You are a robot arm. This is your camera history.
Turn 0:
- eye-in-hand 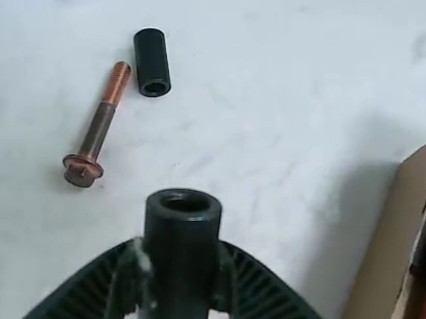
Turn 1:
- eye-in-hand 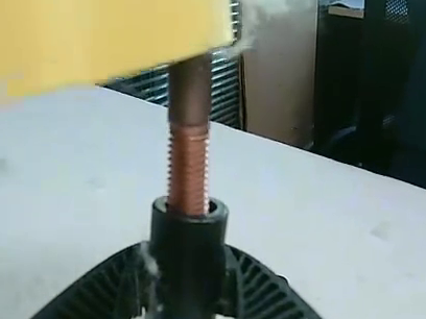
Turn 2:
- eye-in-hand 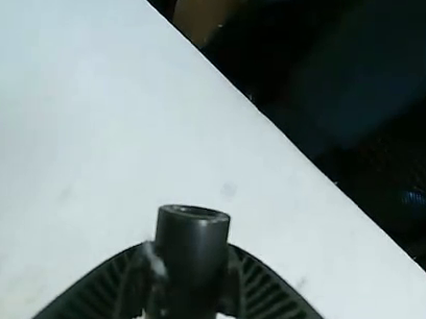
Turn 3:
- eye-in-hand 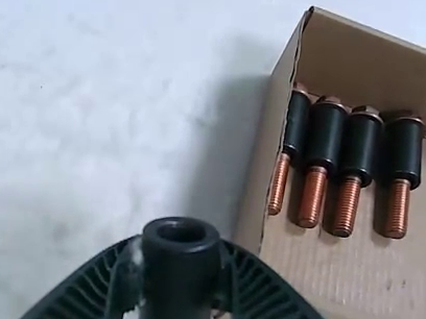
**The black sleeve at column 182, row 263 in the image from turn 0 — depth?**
0.121 metres from the camera.

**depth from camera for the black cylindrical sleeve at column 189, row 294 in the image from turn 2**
Close to 0.123 metres.

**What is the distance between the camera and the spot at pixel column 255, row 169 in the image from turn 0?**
0.253 metres from the camera.

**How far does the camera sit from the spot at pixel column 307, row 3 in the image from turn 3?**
The depth is 0.317 metres.

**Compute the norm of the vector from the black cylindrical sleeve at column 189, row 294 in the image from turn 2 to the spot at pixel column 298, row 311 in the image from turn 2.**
0.033 metres or so.

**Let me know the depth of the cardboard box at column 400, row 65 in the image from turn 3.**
I'd say 0.239 metres.

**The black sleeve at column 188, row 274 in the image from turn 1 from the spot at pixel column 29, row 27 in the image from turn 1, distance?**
Straight line: 0.075 metres.

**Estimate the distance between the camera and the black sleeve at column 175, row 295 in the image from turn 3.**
That's 0.123 metres.

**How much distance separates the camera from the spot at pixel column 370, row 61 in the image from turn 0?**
Maybe 0.291 metres.

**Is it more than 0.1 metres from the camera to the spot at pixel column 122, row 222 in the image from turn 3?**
yep

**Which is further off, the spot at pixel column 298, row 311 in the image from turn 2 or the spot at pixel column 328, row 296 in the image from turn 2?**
My answer is the spot at pixel column 328, row 296 in the image from turn 2.

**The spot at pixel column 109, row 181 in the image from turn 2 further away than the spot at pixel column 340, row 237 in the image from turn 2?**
nope

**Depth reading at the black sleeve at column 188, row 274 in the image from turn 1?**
I'd say 0.121 metres.

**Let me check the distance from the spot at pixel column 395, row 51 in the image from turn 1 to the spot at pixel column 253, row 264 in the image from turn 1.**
Estimated: 0.636 metres.

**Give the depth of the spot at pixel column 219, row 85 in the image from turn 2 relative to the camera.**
Its depth is about 0.484 metres.

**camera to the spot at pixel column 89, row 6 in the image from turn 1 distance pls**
I'd say 0.077 metres.

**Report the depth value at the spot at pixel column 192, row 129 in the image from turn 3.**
I'd estimate 0.239 metres.

